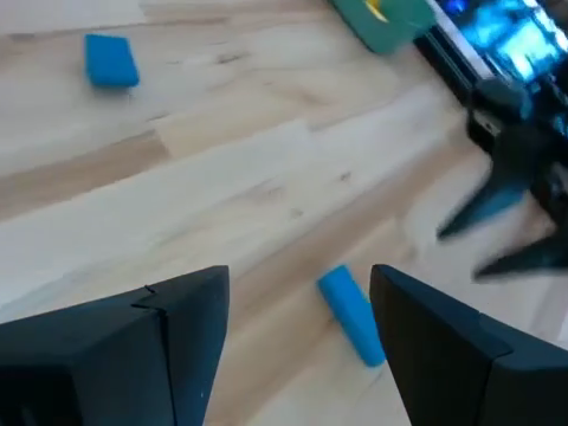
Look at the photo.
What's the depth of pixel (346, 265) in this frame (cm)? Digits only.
32.7
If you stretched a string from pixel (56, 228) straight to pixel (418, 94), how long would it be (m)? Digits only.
0.476
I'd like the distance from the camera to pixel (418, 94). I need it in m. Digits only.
0.531
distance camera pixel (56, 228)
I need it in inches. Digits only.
8.7
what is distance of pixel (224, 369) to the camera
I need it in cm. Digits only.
23.7
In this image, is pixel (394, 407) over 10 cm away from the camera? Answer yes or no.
Yes.
